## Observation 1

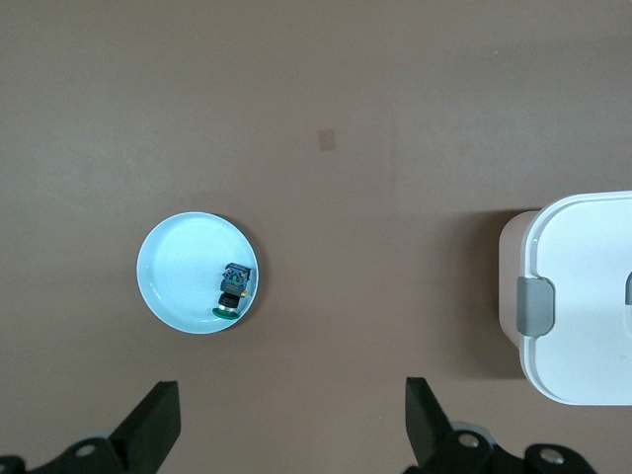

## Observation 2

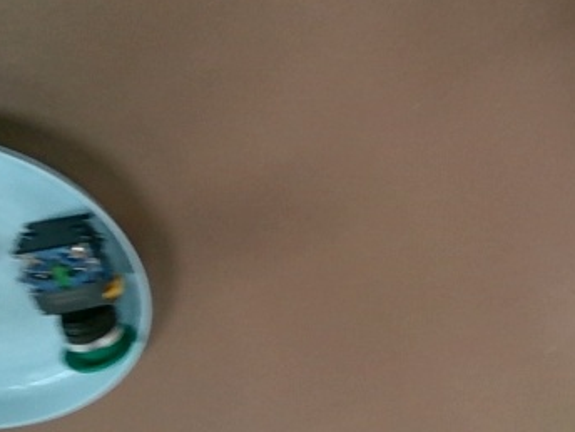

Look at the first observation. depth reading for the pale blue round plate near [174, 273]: 58.7 centimetres
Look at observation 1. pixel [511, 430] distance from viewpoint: 58.3 centimetres
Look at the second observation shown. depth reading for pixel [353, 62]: 31.5 centimetres
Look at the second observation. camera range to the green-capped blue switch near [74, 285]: 33.5 centimetres
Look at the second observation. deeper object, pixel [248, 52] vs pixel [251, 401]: pixel [251, 401]
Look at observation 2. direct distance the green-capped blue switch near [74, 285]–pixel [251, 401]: 15.1 centimetres
